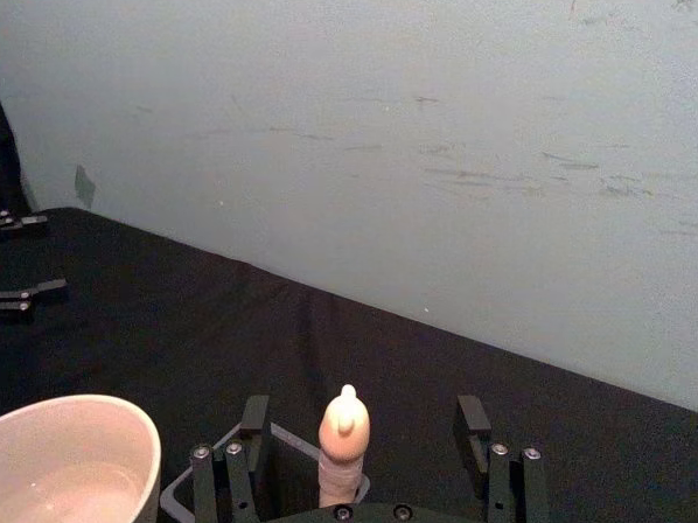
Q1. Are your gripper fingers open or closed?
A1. Open

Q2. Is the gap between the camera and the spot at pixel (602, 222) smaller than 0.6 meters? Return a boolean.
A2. true

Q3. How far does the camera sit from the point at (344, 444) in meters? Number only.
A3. 0.148

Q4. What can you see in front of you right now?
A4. I see my dark gripper fingers above a black-covered surface, with a pale rounded object standing between them, a light-coloured bowl-like container on the left, and a scuffed grey wall behind.

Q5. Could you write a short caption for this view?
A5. A robot gripper over a black-covered table beside a scuffed pale wall.

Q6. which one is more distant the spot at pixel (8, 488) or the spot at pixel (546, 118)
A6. spot at pixel (546, 118)

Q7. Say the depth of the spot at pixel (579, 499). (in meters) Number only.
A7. 0.300

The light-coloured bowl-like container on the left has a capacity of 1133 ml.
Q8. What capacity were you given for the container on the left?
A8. Its capacity is 1133 ml.

